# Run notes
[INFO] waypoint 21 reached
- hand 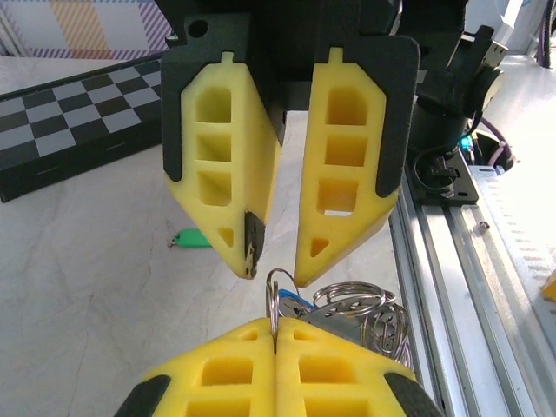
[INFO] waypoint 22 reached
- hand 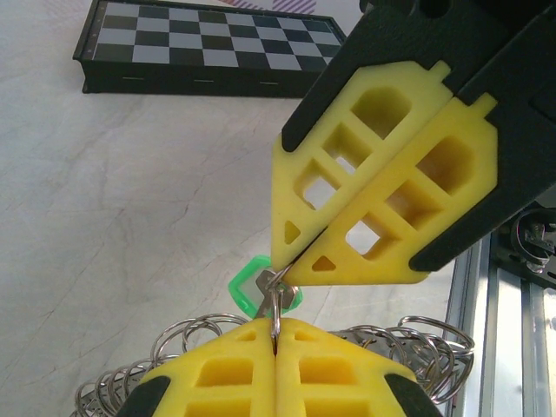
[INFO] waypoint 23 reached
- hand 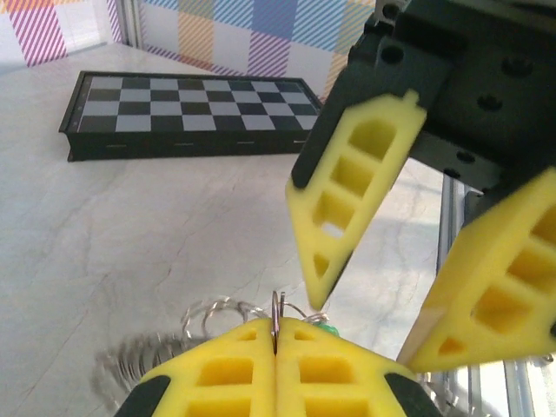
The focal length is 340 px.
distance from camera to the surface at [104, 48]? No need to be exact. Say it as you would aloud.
Seventy centimetres.
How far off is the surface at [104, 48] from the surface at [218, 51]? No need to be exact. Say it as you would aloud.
Twenty-three centimetres.
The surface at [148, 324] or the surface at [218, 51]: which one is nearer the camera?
The surface at [148, 324].
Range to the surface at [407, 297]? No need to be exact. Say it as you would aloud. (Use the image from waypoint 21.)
Thirty centimetres.
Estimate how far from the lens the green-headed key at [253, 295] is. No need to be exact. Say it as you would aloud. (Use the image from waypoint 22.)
Twelve centimetres.
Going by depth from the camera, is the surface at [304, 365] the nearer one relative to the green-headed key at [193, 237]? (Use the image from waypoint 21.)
Yes.
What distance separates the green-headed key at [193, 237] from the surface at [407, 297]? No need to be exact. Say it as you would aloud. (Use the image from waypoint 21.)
Twenty-one centimetres.
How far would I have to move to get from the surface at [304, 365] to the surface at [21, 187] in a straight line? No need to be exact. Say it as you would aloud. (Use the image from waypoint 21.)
Forty-four centimetres.
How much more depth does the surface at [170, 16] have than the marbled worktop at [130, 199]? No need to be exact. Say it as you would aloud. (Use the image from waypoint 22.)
Sixteen centimetres.
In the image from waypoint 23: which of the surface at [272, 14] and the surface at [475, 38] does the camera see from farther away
The surface at [272, 14].
